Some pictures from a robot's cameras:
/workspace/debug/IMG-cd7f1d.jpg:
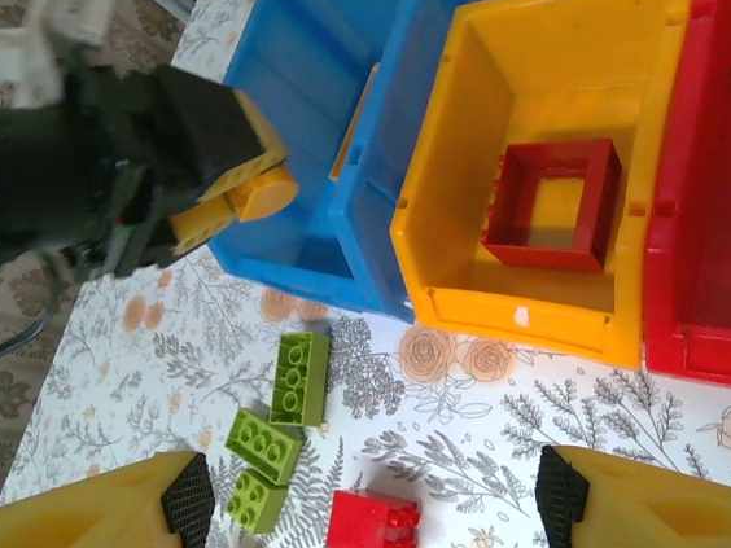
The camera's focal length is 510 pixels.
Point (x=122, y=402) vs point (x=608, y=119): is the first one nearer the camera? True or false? false
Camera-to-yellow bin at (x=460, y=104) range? Depth: 28.7 centimetres.
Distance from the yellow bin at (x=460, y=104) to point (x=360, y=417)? Just about 20.5 centimetres.
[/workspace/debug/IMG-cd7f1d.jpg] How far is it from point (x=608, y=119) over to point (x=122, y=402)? Roughly 48.8 centimetres in a straight line.
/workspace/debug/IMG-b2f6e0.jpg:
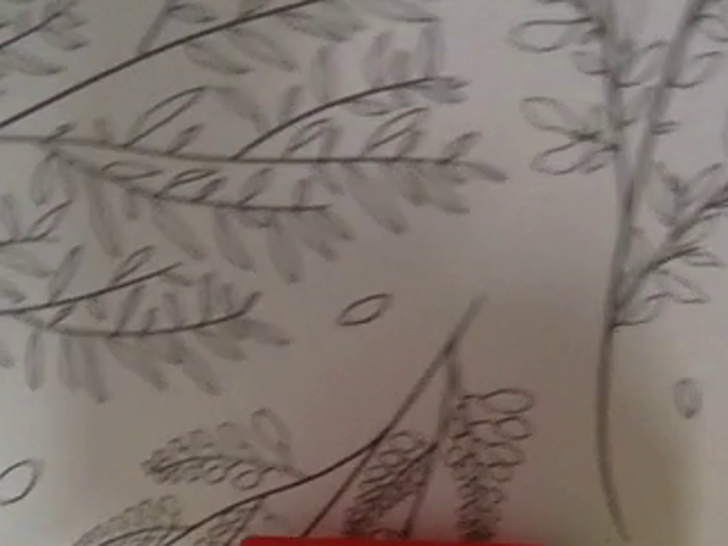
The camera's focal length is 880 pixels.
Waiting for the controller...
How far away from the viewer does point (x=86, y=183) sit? Its depth is about 9.3 centimetres.
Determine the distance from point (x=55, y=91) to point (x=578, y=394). Roughly 6.3 centimetres.
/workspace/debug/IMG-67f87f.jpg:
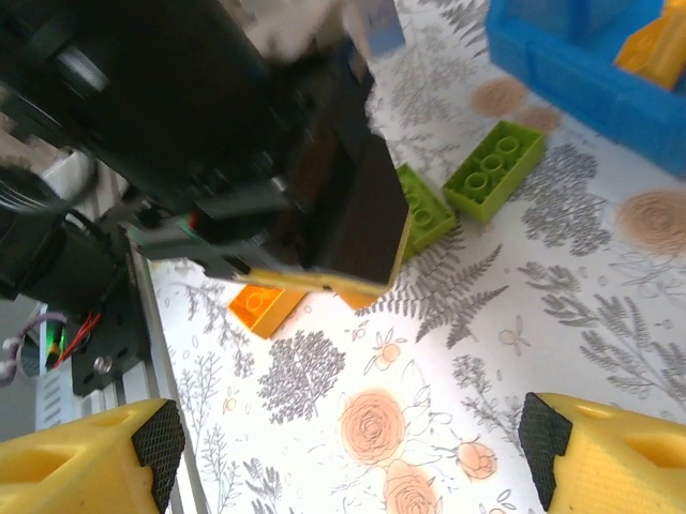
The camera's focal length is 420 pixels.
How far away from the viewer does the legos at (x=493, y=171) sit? The depth is 25.9 centimetres.
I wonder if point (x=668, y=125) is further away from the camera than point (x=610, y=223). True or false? false
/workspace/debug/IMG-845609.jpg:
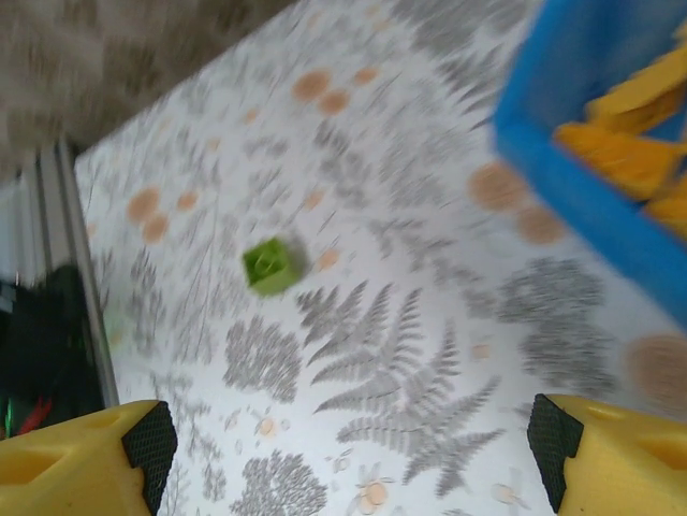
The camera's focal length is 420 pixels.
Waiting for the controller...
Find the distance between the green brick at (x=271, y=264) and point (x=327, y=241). Around 4.7 centimetres.
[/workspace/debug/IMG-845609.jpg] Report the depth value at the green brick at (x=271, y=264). It's about 29.9 centimetres away.
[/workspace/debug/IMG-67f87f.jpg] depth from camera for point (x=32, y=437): The camera is 7.2 centimetres from point (x=32, y=437).
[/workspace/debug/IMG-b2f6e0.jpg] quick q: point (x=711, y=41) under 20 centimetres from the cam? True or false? true
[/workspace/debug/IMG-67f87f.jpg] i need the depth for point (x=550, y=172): 26.6 centimetres, roughly.
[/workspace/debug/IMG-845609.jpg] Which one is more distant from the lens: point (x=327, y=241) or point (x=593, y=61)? Point (x=327, y=241) is the farther one.
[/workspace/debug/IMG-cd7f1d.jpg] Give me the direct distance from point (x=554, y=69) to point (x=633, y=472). Roughly 27.9 centimetres.
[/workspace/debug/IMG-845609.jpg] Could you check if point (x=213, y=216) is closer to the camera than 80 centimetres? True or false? true
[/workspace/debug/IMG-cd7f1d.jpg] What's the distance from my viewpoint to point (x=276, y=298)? Estimated at 41.7 centimetres.
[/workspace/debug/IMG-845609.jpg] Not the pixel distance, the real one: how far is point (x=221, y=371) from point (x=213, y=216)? It comes to 14.1 centimetres.
